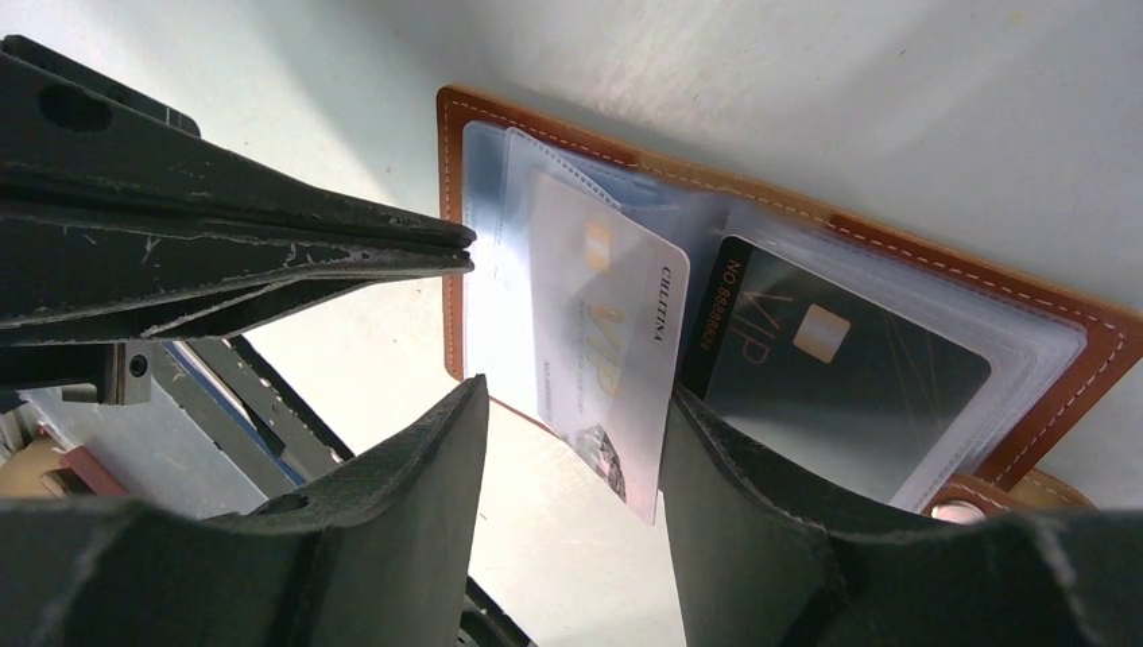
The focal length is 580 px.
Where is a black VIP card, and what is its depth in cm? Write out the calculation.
Pixel: (847, 387)
Opposite edges: (699, 315), (941, 436)
Apparent size = sqrt((941 - 699)^2 + (436 - 315)^2) = 271 px
Actual size: about 5.3 cm
Depth = focal length * actual size / apparent size = 580 * 5.3 / 271 = 11.3 cm
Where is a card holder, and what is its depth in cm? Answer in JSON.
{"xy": [692, 202], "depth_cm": 12.6}
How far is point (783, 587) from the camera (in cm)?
6.1
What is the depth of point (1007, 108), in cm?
9.8
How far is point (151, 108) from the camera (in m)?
0.145
